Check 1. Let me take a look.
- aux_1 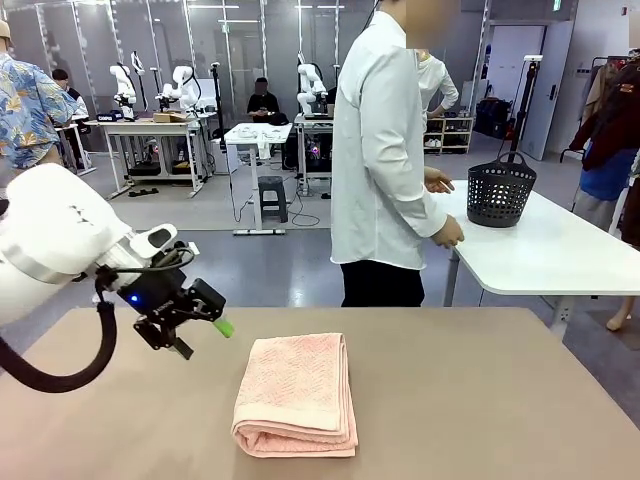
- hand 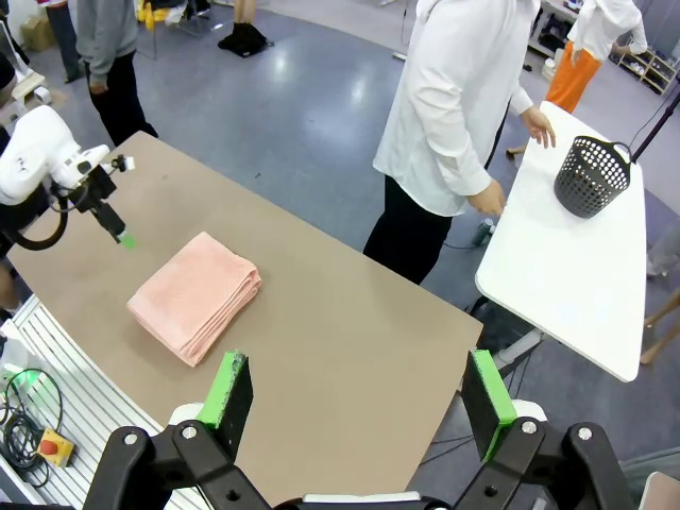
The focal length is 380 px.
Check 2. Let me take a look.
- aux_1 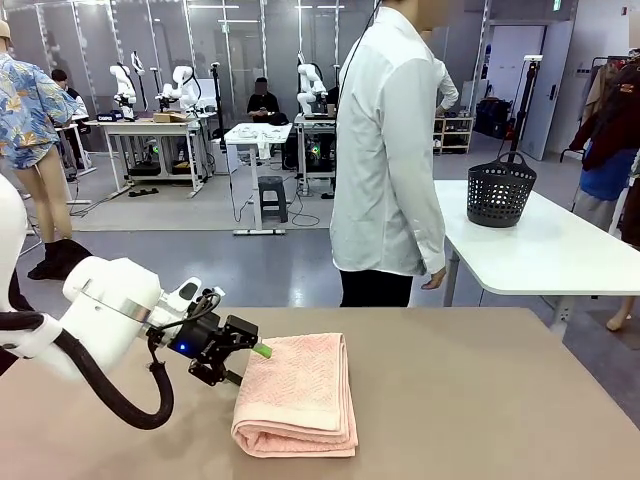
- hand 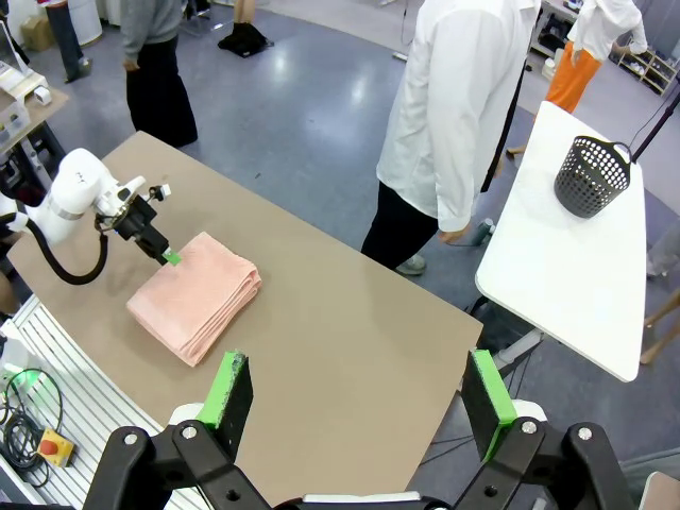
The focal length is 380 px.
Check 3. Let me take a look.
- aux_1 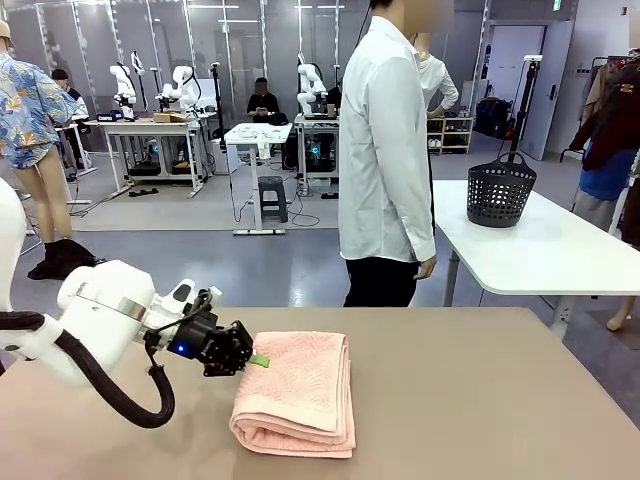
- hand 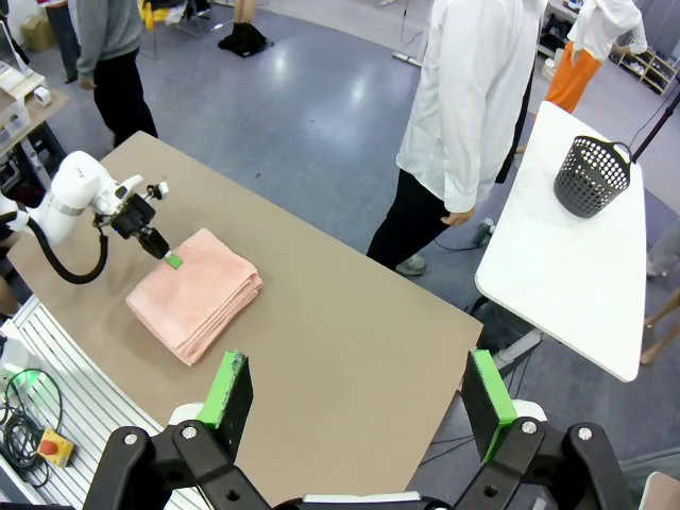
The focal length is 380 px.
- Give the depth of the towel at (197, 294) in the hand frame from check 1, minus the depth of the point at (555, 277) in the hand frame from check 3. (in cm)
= -21.3
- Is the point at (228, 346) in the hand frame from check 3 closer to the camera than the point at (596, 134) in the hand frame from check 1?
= Yes
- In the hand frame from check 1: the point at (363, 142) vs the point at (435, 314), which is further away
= point at (363, 142)
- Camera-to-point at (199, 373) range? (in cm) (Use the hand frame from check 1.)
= 74.1
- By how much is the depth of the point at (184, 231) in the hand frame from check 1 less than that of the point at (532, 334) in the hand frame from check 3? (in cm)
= 18.1
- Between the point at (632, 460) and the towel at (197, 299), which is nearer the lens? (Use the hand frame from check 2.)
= towel at (197, 299)
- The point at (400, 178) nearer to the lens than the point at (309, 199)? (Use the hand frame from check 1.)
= Yes
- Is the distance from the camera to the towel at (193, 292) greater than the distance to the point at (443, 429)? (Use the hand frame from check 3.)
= No
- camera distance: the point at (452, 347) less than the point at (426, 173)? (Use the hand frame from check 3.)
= Yes
